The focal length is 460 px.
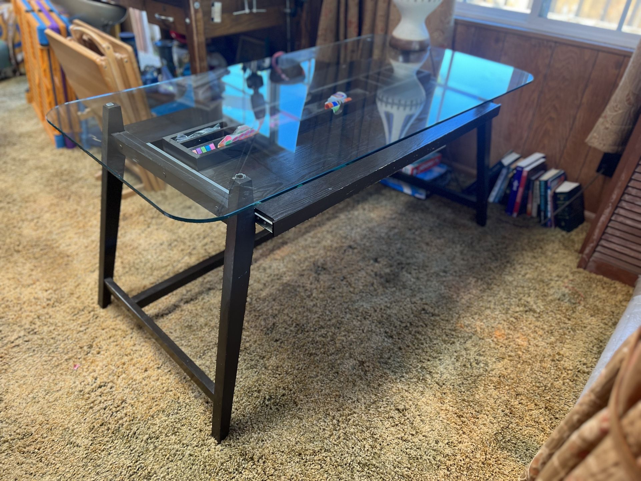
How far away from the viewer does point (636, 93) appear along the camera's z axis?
1.53 m

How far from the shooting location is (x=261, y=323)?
146cm

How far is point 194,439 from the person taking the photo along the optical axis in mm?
1142

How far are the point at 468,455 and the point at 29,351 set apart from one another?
125cm

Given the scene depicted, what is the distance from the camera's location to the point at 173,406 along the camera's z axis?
1215 mm

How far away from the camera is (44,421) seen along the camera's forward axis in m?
1.17

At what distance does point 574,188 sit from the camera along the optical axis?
1.94 meters

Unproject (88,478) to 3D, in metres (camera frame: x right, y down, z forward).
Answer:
(-0.54, 0.55, 1.06)

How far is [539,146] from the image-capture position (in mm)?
2066

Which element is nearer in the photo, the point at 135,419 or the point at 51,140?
the point at 135,419

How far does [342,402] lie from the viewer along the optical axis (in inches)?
48.7

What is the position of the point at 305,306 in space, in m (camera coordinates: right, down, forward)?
(-0.05, 0.22, 1.53)

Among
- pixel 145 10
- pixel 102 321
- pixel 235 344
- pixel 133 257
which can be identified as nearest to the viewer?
pixel 235 344

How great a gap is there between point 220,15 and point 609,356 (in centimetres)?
193

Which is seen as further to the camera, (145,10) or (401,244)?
(145,10)

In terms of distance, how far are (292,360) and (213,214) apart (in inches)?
25.2

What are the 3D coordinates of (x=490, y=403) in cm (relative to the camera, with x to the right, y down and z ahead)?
(47, 45, 125)

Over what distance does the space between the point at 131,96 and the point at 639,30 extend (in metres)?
1.89

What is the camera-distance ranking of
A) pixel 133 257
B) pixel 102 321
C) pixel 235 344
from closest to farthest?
1. pixel 235 344
2. pixel 102 321
3. pixel 133 257

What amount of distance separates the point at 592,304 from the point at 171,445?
142cm

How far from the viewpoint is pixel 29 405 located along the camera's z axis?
1.20 metres

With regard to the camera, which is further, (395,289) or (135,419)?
(395,289)

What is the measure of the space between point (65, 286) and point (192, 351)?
1.84 ft
